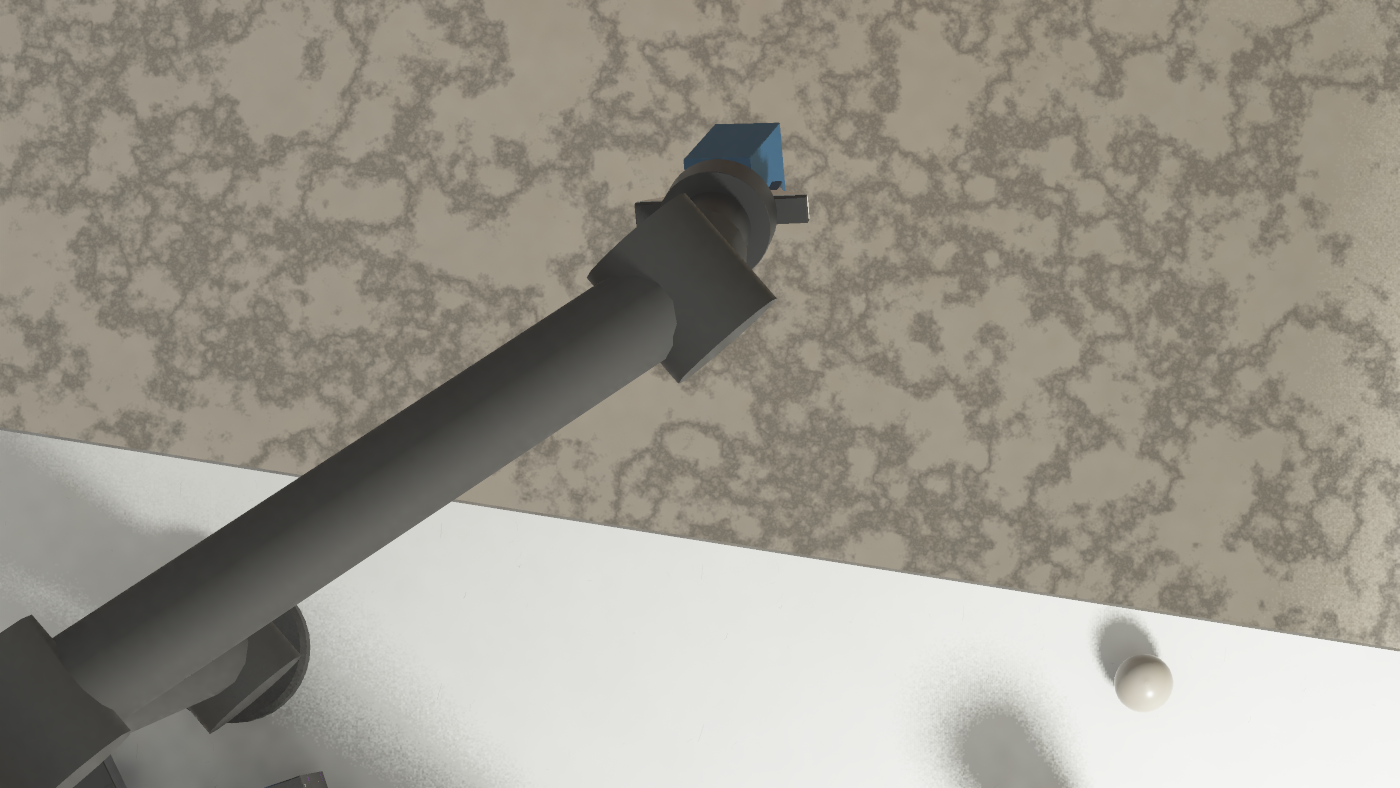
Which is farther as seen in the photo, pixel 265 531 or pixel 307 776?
pixel 307 776

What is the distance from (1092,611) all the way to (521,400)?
601 millimetres

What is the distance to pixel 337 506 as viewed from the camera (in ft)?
8.030

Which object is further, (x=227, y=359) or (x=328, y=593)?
(x=227, y=359)

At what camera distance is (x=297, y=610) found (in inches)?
115.30

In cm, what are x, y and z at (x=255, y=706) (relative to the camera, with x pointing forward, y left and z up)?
(291.9, 29.8, -21.0)

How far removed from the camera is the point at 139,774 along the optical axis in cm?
295.1

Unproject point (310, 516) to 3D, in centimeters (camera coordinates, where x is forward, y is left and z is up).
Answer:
(244.0, 21.8, -6.9)

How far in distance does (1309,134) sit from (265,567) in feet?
5.097

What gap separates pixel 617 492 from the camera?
12.189ft

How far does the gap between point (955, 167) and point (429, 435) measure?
1.327 metres

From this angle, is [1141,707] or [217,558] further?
[1141,707]

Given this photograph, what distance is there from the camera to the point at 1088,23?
147.34 inches

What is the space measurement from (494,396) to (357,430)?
123.1 centimetres

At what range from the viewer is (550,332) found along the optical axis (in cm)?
253.1

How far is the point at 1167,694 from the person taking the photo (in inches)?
115.06

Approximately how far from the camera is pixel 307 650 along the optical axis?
293.2 cm
